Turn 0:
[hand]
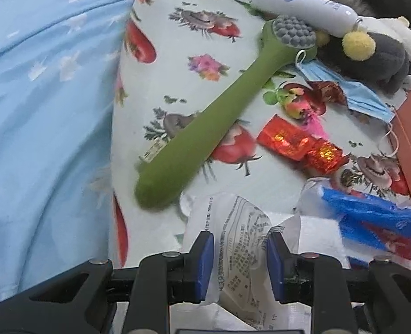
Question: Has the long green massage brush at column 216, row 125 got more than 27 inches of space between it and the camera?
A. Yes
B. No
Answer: B. No

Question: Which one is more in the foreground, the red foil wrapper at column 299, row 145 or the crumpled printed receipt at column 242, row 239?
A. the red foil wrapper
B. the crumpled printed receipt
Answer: B. the crumpled printed receipt

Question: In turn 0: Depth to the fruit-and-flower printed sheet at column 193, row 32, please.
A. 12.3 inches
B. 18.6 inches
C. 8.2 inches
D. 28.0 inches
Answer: B. 18.6 inches

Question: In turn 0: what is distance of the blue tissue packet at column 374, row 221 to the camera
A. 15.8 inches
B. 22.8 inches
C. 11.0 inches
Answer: C. 11.0 inches

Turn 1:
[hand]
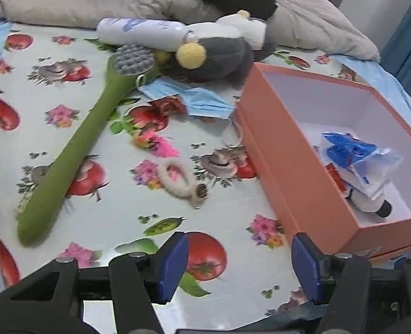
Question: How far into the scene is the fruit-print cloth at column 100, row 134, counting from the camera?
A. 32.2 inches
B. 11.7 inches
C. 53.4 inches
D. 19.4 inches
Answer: D. 19.4 inches

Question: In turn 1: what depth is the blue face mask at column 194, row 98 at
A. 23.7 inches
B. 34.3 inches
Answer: A. 23.7 inches

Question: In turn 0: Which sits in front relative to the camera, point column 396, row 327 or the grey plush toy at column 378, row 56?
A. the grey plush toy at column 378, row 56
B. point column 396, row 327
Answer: B. point column 396, row 327

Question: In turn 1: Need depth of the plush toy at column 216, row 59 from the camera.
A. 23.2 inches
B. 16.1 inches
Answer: A. 23.2 inches

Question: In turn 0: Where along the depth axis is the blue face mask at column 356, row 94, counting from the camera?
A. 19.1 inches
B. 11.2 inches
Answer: A. 19.1 inches

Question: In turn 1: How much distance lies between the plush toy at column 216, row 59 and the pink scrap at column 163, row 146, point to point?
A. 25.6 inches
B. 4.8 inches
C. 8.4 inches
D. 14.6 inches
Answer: C. 8.4 inches

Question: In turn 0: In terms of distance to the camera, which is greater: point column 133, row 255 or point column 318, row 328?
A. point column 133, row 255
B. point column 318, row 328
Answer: A. point column 133, row 255

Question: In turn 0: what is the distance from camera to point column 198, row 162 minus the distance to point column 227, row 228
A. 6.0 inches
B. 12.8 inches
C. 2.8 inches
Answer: A. 6.0 inches

